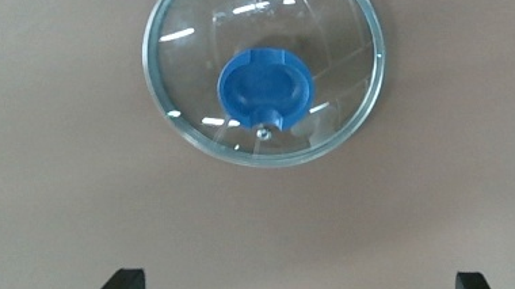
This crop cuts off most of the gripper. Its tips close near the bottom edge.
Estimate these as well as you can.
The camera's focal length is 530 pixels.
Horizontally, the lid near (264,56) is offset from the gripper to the left.
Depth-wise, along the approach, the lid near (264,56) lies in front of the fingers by 17.5 cm.
